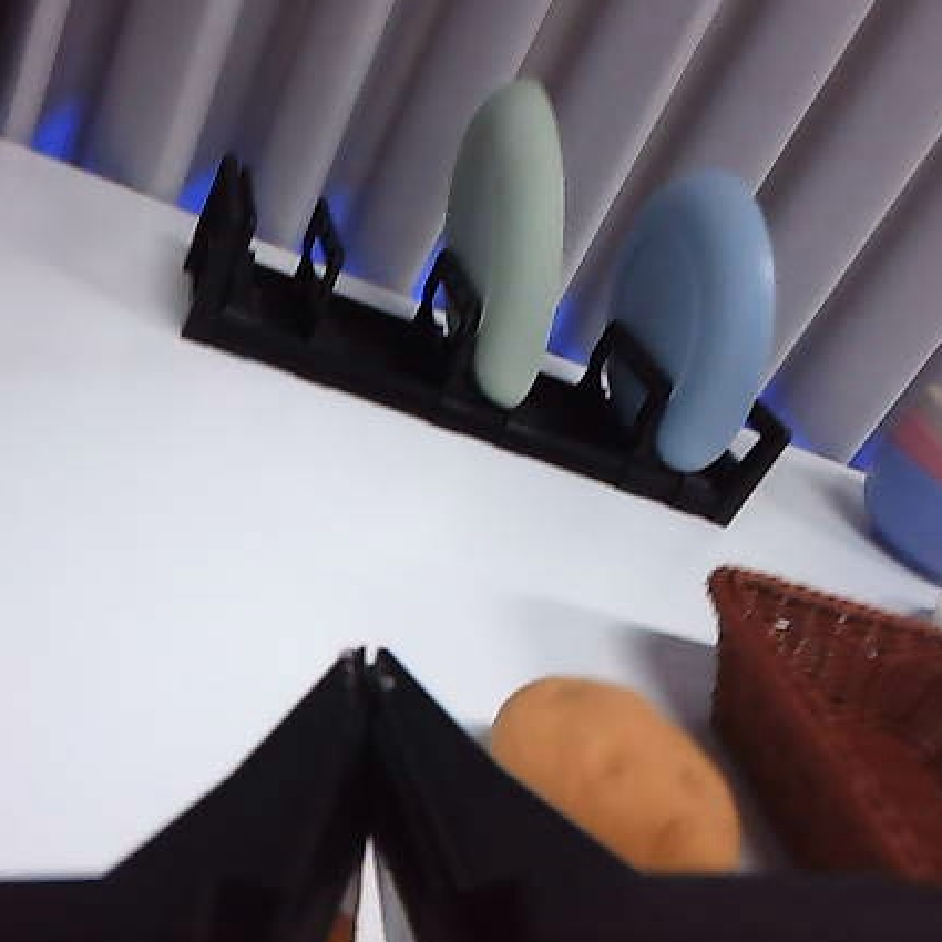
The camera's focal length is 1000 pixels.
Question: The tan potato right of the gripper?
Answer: yep

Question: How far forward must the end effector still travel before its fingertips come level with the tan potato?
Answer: 16.5 cm

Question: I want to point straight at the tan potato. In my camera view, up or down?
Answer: down

